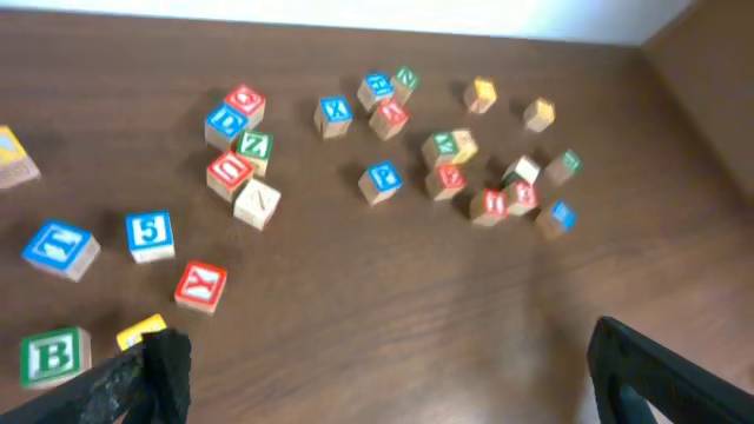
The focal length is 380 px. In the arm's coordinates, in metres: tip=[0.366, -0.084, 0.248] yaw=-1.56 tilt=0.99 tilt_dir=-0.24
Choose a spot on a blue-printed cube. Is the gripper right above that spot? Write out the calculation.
Blue-printed cube: at (147, 225)
Spot straight below the gripper: (264, 392)
Offset right in the image ≈ -0.111 m
Offset up in the image ≈ 0.117 m
Image right, in the arm's axes = (cos(yaw), sin(yaw)) = (cos(-1.56), sin(-1.56)) = (0.011, -1.000)
Image up, in the arm's axes = (-sin(yaw), cos(yaw)) = (1.000, 0.011)
Move = offset right × image right + offset up × image up = -0.111 × (0.011, -1.000) + 0.117 × (1.000, 0.011) = (0.116, 0.112) m
Target = tip + move = (0.366, -0.084) + (0.116, 0.112) = (0.482, 0.028) m
Length of the move = √(0.116² + 0.112²) = 0.161 m
Lined up (within 0.02 m)? 0.161 ≥ 0.02, so no
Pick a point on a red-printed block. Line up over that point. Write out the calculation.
Red-printed block: at (244, 99)
Spot straight below the gripper: (264, 392)
Offset right in the image ≈ -0.061 m
Offset up in the image ≈ 0.267 m
Image right, in the arm's axes = (cos(yaw), sin(yaw)) = (cos(-1.56), sin(-1.56)) = (0.011, -1.000)
Image up, in the arm's axes = (-sin(yaw), cos(yaw)) = (1.000, 0.011)
Move = offset right × image right + offset up × image up = -0.061 × (0.011, -1.000) + 0.267 × (1.000, 0.011) = (0.266, 0.064) m
Target = tip + move = (0.366, -0.084) + (0.266, 0.064) = (0.632, -0.020) m
Length of the move = √(0.266² + 0.064²) = 0.274 m
Lined up before moving (within 0.02 m)? 0.274 ≥ 0.02, so no
